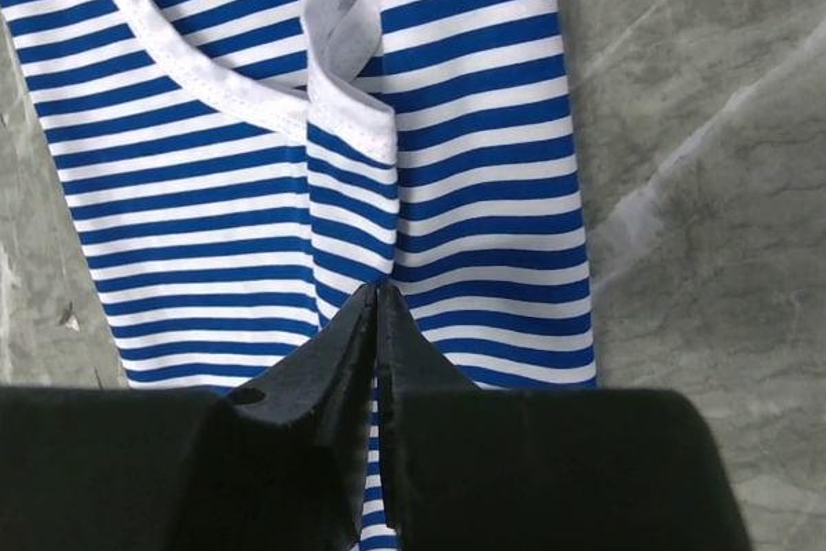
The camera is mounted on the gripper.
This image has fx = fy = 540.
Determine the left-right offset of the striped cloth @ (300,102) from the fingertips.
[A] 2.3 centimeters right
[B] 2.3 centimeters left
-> B
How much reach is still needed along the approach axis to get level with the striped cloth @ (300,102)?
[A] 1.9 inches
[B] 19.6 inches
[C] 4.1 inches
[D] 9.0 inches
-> A
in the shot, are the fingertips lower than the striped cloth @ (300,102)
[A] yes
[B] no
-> A
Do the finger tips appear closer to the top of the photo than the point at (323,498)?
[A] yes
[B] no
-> A
